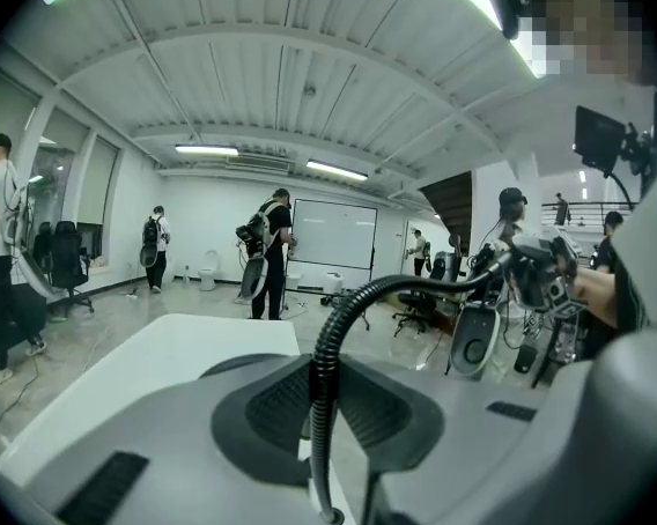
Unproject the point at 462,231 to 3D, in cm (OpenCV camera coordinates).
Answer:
(309.4, -73.4, 347.4)

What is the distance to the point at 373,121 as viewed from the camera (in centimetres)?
195.4

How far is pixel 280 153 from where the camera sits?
2956 mm

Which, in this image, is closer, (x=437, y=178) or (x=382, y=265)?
(x=437, y=178)

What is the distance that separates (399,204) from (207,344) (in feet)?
15.171

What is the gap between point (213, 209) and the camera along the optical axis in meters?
3.352

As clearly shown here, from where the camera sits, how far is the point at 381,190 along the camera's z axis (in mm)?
4125

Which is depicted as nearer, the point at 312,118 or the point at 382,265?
the point at 312,118

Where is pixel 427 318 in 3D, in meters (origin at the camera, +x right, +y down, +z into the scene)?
(1.567, 0.876, 2.473)

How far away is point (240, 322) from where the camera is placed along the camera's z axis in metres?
0.842

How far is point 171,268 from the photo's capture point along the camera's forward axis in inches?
112.84

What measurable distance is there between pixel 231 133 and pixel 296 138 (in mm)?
989

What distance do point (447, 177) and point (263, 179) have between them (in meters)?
3.549

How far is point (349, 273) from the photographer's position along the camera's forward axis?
14.263ft

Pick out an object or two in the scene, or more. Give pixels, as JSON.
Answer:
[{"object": "hose", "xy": [331, 354]}]

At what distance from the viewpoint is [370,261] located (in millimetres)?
2390

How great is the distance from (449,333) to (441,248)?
123.36 inches

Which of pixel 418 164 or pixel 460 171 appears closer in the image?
pixel 460 171
